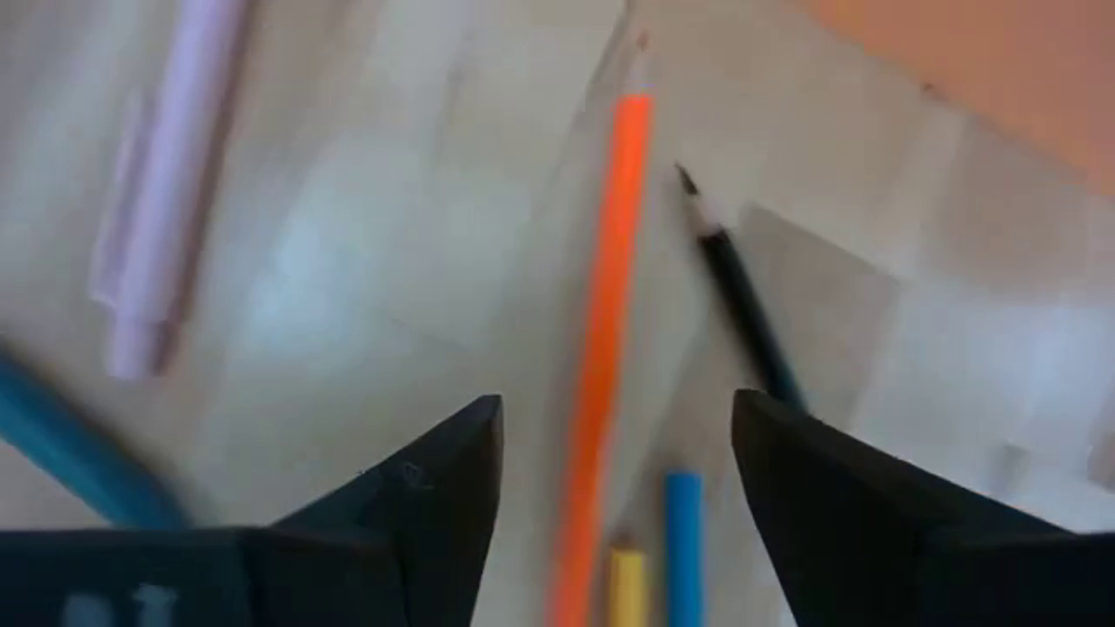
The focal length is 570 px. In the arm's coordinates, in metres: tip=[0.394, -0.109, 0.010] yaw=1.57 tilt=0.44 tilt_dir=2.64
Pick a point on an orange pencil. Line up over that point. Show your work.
Orange pencil: at (600, 331)
Where the gripper would land: (597, 408)
Error right in the picture ≈ 0.001 m
Error up in the picture ≈ 0.017 m
Picture right, in the arm's axes = (cos(yaw), sin(yaw)) = (cos(1.57), sin(1.57)) = (0.001, 1.000)
Picture up, in the arm's axes = (-sin(yaw), cos(yaw)) = (-1.000, 0.001)
Move = error right * picture right + error up * picture up = 0.001 * (0.001, 1.000) + 0.017 * (-1.000, 0.001) = (-0.017, 0.001) m
New position = tip + move = (0.394, -0.109) + (-0.017, 0.001) = (0.377, -0.108) m
Length of the move = sqrt((-0.017)^2 + 0.001^2) = 0.017 m
Lined up before moving (within 0.02 m)? 0.017 < 0.02, so yes
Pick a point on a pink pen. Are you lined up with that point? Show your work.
Pink pen: at (166, 175)
Where the gripper would land: (597, 408)
Error right in the picture ≈ -0.082 m
Error up in the picture ≈ 0.046 m
Picture right, in the arm's axes = (cos(yaw), sin(yaw)) = (cos(1.57), sin(1.57)) = (0.001, 1.000)
Picture up, in the arm's axes = (-sin(yaw), cos(yaw)) = (-1.000, 0.001)
Move = error right * picture right + error up * picture up = -0.082 * (0.001, 1.000) + 0.046 * (-1.000, 0.001) = (-0.046, -0.082) m
New position = tip + move = (0.394, -0.109) + (-0.046, -0.082) = (0.348, -0.191) m
Length of the move = sqrt((-0.046)^2 + (-0.082)^2) = 0.094 m
Lined up (within 0.02 m)? 0.094 >= 0.02, so no
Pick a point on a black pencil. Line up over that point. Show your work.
Black pencil: at (746, 314)
Where the gripper would land: (597, 408)
Error right in the picture ≈ 0.034 m
Error up in the picture ≈ 0.020 m
Picture right, in the arm's axes = (cos(yaw), sin(yaw)) = (cos(1.57), sin(1.57)) = (0.001, 1.000)
Picture up, in the arm's axes = (-sin(yaw), cos(yaw)) = (-1.000, 0.001)
Move = error right * picture right + error up * picture up = 0.034 * (0.001, 1.000) + 0.020 * (-1.000, 0.001) = (-0.020, 0.034) m
New position = tip + move = (0.394, -0.109) + (-0.020, 0.034) = (0.374, -0.075) m
Length of the move = sqrt((-0.020)^2 + 0.034^2) = 0.039 m
Lined up before moving (within 0.02 m)? 0.039 >= 0.02, so no
